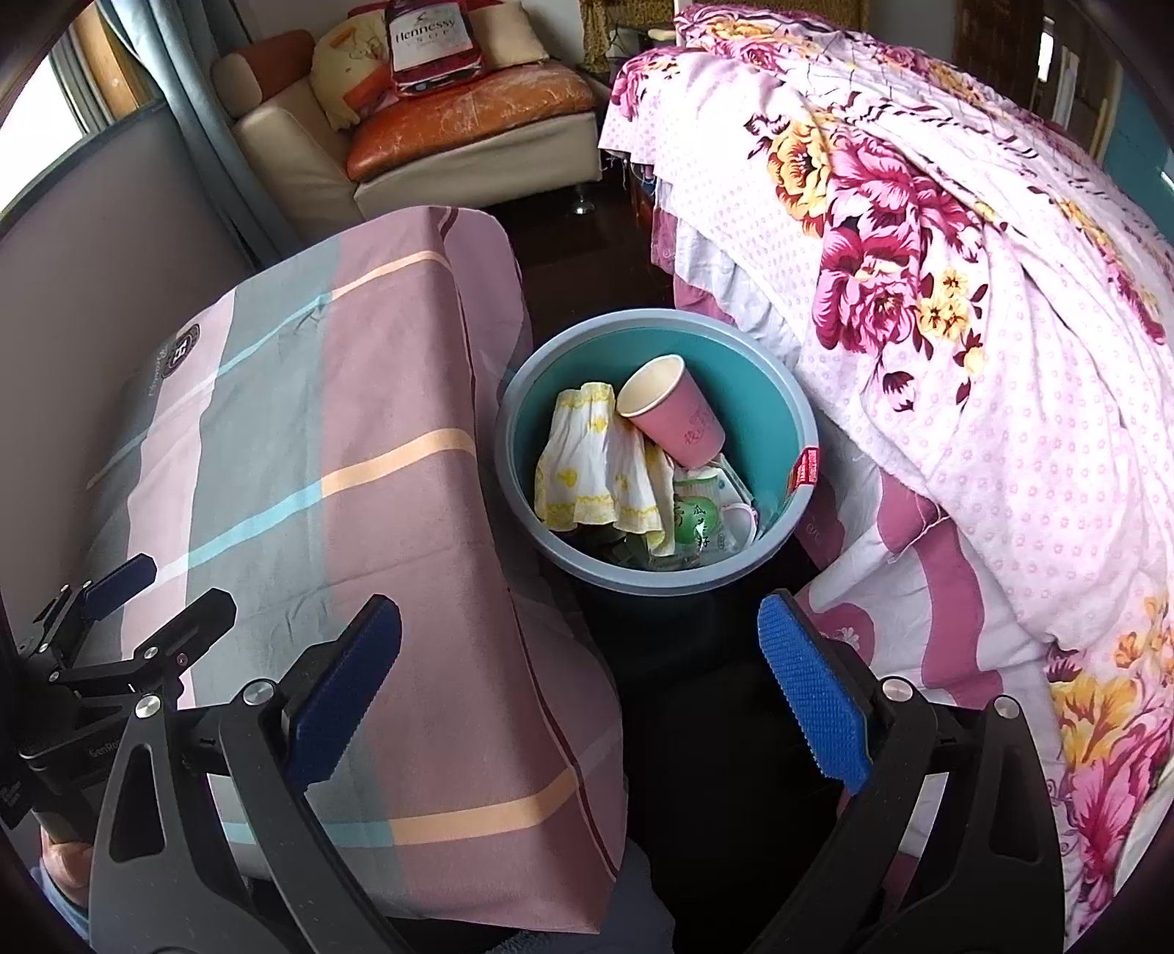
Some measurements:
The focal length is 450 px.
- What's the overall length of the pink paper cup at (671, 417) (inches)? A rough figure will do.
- Estimated 4 inches.
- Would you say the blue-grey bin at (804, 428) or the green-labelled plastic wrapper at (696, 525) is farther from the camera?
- It would be the green-labelled plastic wrapper.
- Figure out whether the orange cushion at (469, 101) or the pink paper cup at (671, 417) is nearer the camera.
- Should be the pink paper cup.
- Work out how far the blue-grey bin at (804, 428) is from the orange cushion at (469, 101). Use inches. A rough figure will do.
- I get 45 inches.
